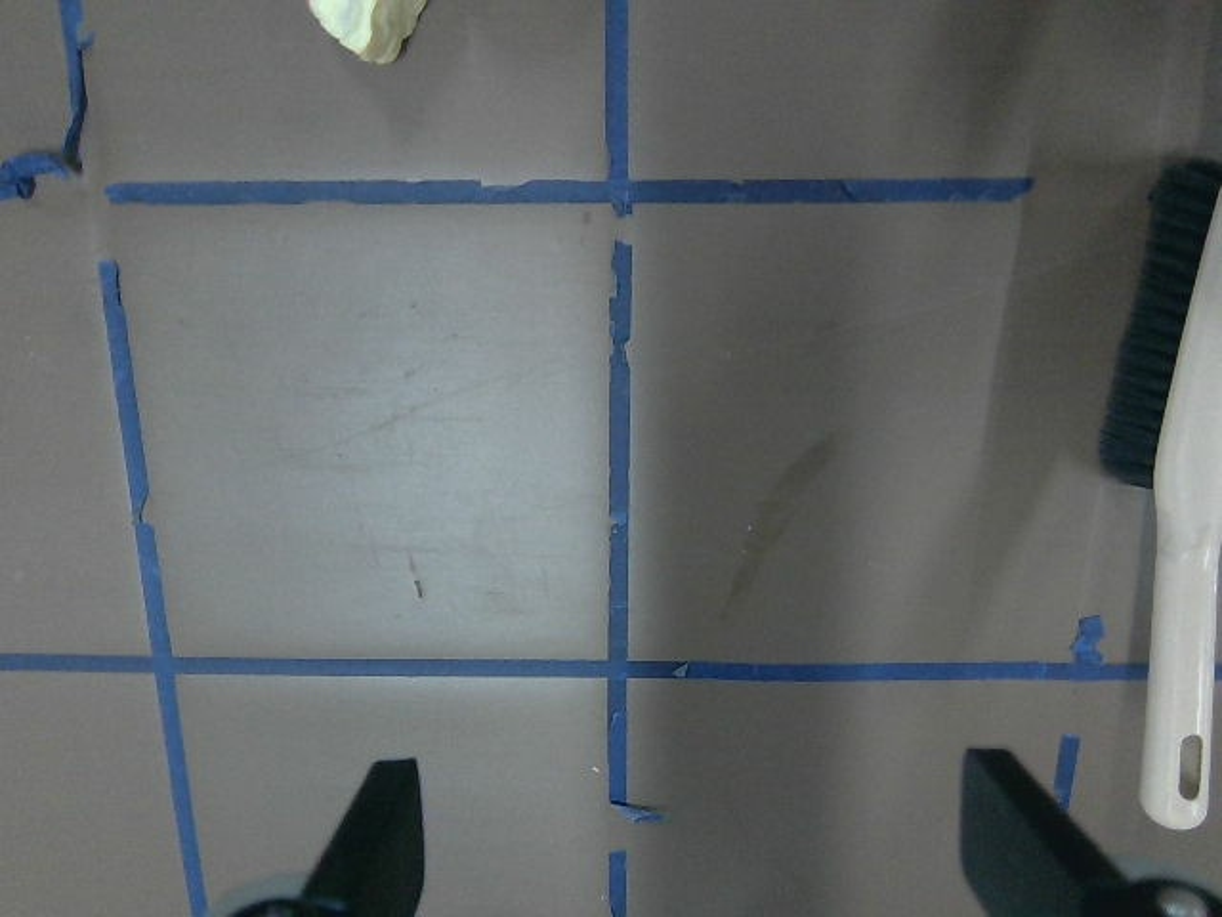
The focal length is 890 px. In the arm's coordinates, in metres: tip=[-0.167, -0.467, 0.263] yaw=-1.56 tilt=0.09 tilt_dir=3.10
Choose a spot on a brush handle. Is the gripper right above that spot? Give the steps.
Brush handle: pixel (1177, 696)
Going straight down, the gripper lands at: (647, 467)
Error right in the image ≈ 0.218 m
Error up in the image ≈ -0.086 m
Image right, in the arm's axes = (cos(yaw), sin(yaw)) = (cos(-1.56), sin(-1.56)) = (0.011, -1.000)
Image up, in the arm's axes = (-sin(yaw), cos(yaw)) = (1.000, 0.011)
Move = error right · image right + error up · image up = 0.218 · (0.011, -1.000) + (-0.086) · (1.000, 0.011) = (-0.084, -0.219) m
New position = tip + move = (-0.167, -0.467) + (-0.084, -0.219) = (-0.251, -0.686) m
Length of the move = √((-0.084)² + (-0.219)²) = 0.235 m
Lined up (within 0.02 m)? 0.235 ≥ 0.02, so no
